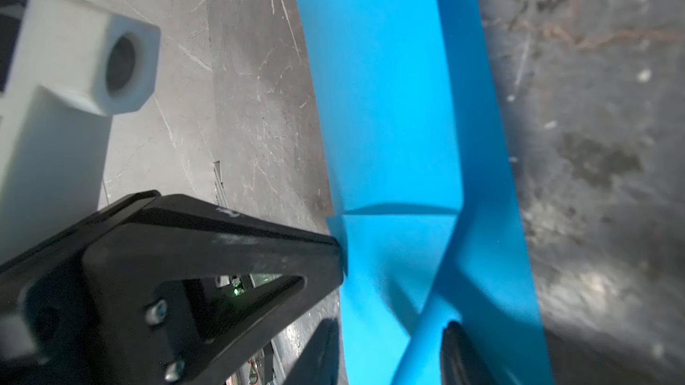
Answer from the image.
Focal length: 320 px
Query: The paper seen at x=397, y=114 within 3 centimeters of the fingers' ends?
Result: No
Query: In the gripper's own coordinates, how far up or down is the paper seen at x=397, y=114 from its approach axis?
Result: Up: 5.3 centimeters
